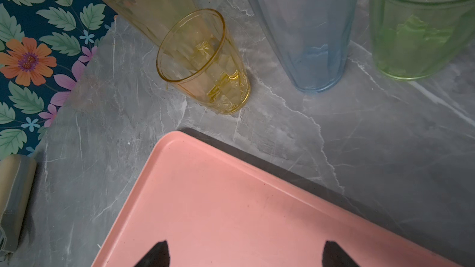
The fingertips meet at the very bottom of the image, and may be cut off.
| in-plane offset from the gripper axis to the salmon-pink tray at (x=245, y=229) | right 4 millimetres, down 85 millimetres |
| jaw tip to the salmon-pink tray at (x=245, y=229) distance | 119 millimetres |
